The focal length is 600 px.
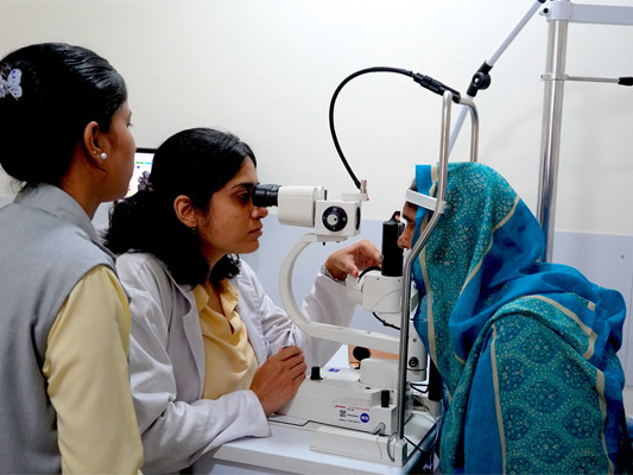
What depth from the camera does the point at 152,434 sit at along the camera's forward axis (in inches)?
43.1

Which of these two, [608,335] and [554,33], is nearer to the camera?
[608,335]

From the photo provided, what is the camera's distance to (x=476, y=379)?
1100 millimetres

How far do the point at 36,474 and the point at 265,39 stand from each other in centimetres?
203

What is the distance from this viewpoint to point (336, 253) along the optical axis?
1.54 m

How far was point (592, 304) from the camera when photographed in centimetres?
119

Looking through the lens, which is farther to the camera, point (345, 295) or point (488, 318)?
point (345, 295)

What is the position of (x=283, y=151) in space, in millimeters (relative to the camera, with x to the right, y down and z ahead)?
(-136, -354, 2467)

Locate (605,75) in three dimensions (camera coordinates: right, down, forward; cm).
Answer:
(103, -58, 212)

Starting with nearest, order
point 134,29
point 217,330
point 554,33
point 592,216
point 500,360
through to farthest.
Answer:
point 500,360, point 217,330, point 554,33, point 592,216, point 134,29

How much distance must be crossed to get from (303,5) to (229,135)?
1250mm

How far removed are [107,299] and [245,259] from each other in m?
1.80

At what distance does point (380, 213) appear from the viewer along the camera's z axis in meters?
2.37

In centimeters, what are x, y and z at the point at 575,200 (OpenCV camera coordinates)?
(95, -14, 218)

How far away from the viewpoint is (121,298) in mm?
814

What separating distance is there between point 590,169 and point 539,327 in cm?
129

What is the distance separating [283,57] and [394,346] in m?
1.59

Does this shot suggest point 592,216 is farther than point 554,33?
Yes

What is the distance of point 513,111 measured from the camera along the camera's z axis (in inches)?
86.8

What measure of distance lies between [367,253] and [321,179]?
3.10 ft

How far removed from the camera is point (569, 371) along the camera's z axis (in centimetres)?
107

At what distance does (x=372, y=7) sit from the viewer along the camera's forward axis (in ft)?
7.61

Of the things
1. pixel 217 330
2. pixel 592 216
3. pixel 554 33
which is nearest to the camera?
pixel 217 330
